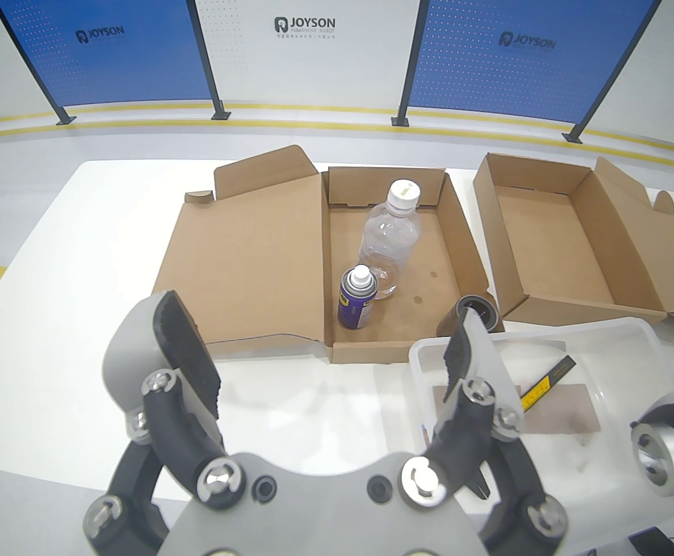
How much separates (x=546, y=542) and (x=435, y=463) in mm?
33

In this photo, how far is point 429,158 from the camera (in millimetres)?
2056

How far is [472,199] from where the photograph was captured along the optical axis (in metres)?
0.557

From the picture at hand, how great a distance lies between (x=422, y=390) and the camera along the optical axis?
0.880 ft

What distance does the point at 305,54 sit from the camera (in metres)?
1.976

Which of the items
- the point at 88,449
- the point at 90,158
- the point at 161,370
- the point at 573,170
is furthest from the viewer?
the point at 90,158

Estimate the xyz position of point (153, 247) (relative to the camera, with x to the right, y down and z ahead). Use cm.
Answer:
(-32.1, -5.4, 46.2)

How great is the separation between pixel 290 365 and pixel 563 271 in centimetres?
47.5

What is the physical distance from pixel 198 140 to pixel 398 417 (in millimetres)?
2458

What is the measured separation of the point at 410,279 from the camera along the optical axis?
1.459 feet

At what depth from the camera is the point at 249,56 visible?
198.2 cm

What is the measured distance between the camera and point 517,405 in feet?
0.270

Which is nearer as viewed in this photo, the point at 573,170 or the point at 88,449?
the point at 88,449

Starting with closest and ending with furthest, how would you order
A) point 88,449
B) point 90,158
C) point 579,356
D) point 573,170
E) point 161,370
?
point 161,370
point 88,449
point 579,356
point 573,170
point 90,158

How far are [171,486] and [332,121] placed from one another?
8.182ft

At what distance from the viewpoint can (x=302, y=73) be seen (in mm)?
2076

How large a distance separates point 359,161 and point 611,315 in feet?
6.145

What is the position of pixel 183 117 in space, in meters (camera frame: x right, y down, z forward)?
(-1.284, -1.347, 2.248)

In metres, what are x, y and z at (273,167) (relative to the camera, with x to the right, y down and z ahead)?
(-0.109, -0.190, 0.478)

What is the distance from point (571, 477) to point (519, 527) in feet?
1.239

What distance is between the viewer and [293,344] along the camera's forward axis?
1.043 feet

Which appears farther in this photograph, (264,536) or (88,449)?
(88,449)

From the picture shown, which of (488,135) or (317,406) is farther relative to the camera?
(488,135)
